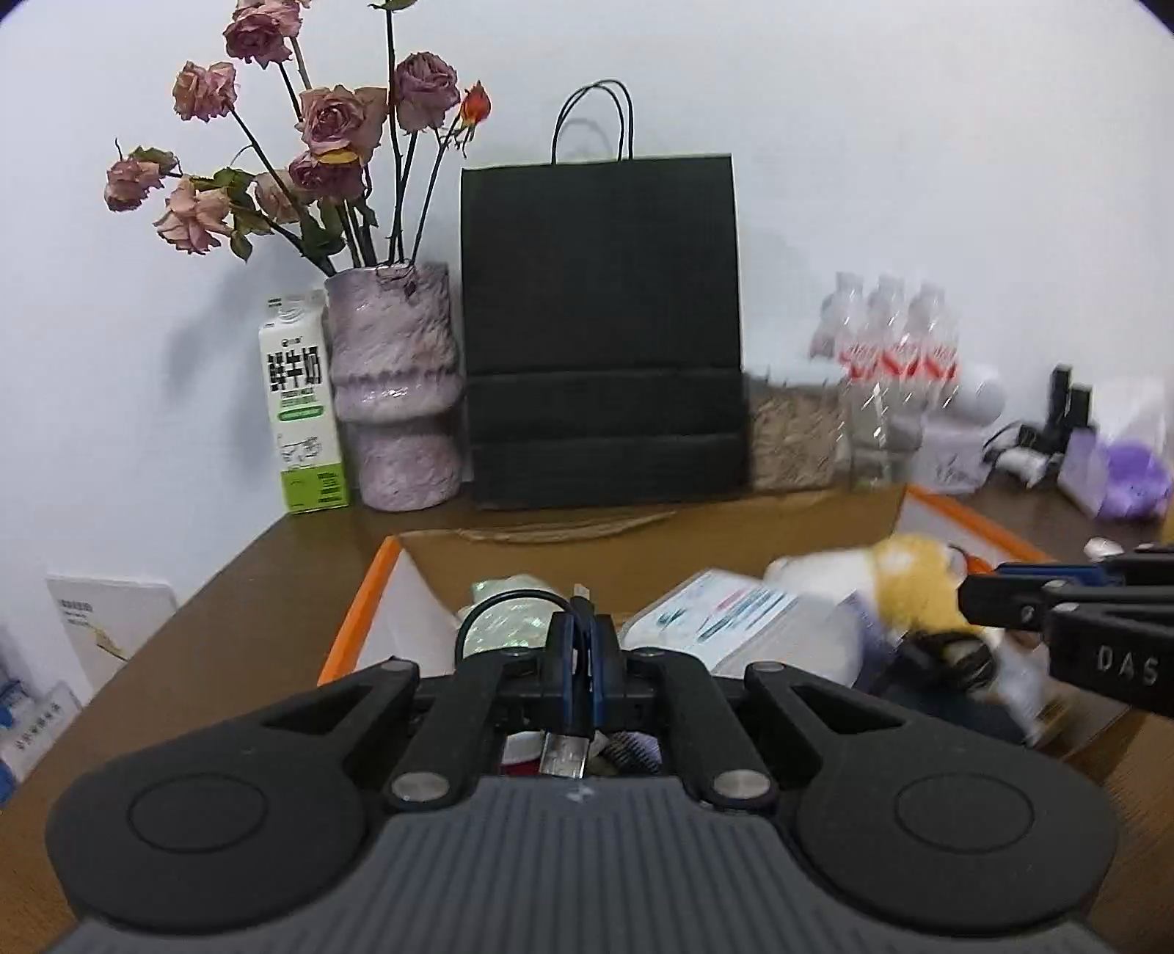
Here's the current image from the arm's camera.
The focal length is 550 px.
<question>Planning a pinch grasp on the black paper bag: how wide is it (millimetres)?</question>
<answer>256</answer>
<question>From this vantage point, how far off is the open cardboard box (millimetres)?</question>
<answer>312</answer>
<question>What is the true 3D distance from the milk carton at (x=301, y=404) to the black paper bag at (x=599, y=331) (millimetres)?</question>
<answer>314</answer>
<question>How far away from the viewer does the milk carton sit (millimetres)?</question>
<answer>514</answer>
